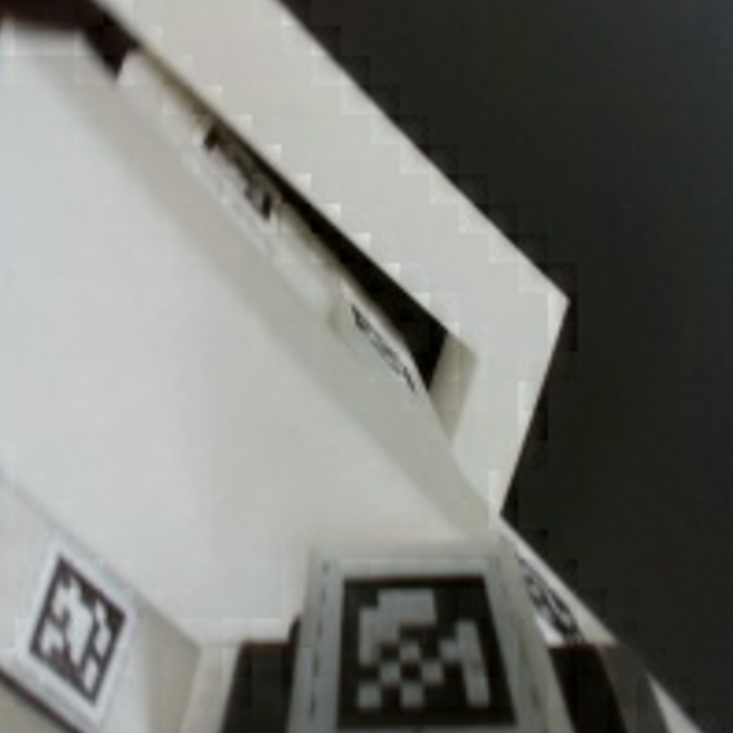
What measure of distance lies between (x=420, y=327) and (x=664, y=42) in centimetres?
9.3

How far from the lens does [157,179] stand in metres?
0.08

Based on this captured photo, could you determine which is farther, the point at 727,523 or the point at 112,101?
the point at 727,523

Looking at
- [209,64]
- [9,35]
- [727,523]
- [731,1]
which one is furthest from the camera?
[727,523]

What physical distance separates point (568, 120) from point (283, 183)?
0.09 meters

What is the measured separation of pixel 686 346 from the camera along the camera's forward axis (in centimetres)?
20.4

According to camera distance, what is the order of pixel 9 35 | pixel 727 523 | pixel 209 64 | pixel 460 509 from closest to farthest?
1. pixel 9 35
2. pixel 460 509
3. pixel 209 64
4. pixel 727 523

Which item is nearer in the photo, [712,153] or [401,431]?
[401,431]

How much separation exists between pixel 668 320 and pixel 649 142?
36mm

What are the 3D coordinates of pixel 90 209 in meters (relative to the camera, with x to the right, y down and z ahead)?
(-0.036, -0.012, 0.077)

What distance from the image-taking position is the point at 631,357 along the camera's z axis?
20.2cm

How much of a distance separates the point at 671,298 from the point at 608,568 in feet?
0.19

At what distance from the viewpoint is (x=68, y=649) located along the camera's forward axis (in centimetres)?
16.1

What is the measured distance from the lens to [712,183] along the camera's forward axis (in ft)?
0.64

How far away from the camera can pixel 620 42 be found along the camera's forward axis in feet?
0.61

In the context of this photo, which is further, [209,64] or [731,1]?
[731,1]

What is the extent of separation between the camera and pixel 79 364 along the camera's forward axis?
80 millimetres

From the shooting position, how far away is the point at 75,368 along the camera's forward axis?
8.0cm

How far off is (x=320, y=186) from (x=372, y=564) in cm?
8.7

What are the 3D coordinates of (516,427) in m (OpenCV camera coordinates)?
(0.044, 0.010, 0.170)

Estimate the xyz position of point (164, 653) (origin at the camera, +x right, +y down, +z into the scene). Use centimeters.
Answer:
(-5.6, 4.5, 16.4)

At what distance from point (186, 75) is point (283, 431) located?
0.08m

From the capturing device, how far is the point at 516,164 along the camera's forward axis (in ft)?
0.61
